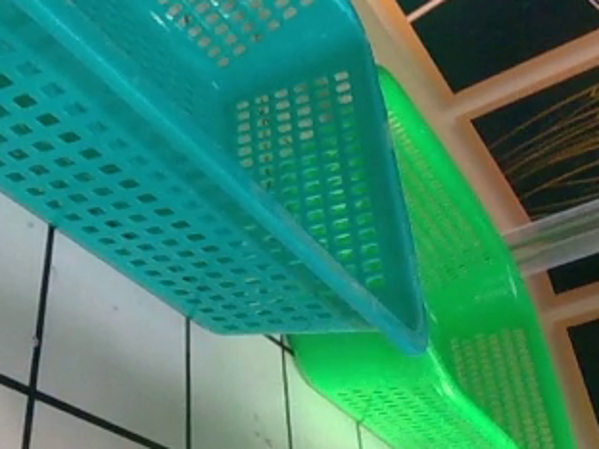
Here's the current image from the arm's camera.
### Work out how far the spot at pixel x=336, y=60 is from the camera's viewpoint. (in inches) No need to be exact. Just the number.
20

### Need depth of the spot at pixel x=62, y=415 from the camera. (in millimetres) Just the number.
286

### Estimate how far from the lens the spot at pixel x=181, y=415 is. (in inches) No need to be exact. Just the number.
14

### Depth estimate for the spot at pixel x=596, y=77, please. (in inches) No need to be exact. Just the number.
29

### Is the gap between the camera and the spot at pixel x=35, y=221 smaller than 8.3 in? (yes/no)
no

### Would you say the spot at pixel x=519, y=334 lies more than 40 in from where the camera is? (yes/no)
no

